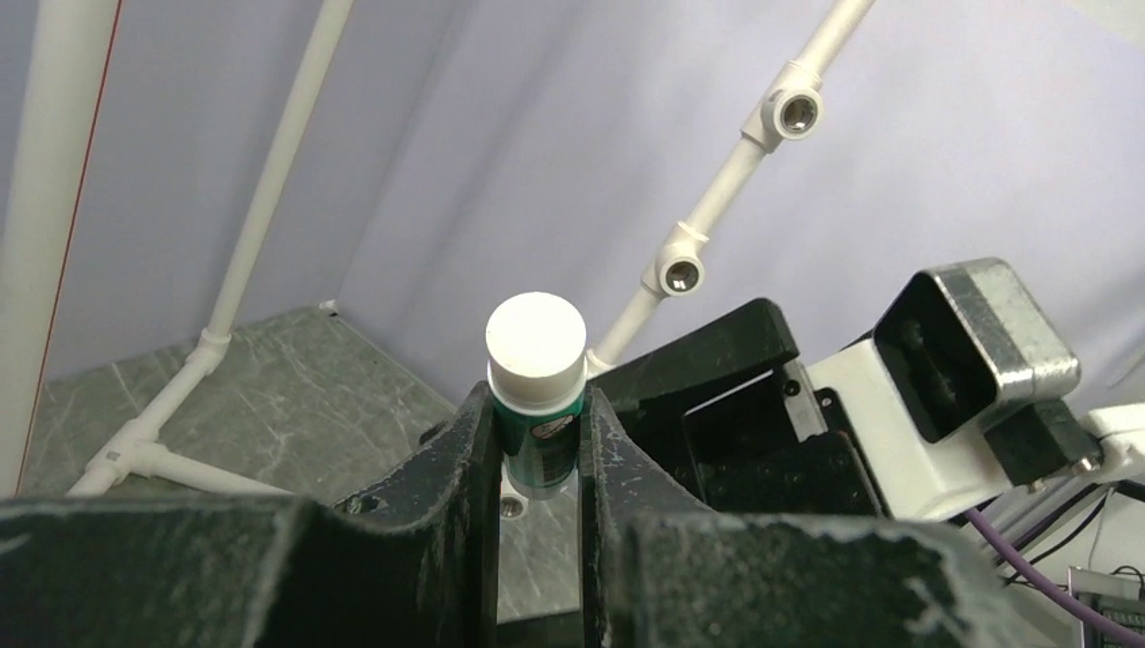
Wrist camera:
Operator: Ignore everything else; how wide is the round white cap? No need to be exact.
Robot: The round white cap: about 2 centimetres.
